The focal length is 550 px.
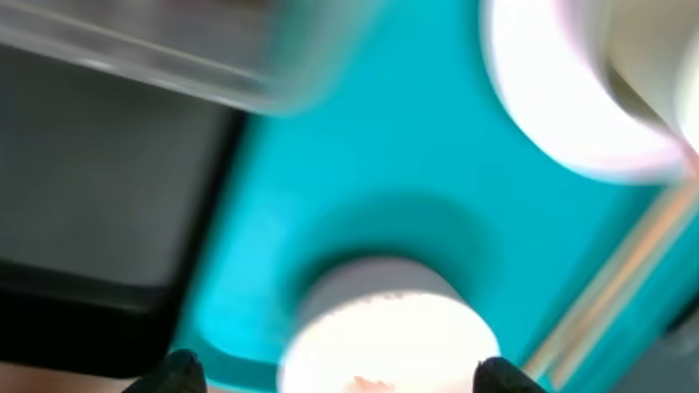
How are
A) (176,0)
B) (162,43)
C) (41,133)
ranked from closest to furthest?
(162,43) < (176,0) < (41,133)

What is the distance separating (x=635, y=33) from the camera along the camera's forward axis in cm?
20.8

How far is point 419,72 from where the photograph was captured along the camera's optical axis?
266mm

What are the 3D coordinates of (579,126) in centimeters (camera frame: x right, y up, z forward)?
(11.5, 3.5, 27.7)

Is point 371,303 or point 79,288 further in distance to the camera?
point 79,288

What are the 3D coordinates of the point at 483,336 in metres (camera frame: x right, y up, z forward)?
(0.074, -0.077, 0.308)

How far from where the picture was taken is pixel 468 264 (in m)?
0.335

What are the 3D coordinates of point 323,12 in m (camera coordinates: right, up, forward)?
(-0.007, 0.052, 0.155)

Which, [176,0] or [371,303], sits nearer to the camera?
[176,0]

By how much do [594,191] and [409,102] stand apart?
128 mm

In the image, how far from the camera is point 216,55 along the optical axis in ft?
0.571

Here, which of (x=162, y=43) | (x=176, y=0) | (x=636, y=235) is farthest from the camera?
(x=636, y=235)

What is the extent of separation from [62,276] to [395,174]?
0.620 ft

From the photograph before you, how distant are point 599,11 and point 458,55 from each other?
64mm

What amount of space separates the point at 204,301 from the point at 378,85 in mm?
160

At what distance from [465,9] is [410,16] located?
0.026 m

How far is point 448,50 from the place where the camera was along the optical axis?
0.262 metres

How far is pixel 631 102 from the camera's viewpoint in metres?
0.227

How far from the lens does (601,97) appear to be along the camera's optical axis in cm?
27.2

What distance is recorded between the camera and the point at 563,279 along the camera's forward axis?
0.354m

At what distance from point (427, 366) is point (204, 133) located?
20.2 cm

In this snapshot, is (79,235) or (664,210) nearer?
(79,235)

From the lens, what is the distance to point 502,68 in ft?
0.821
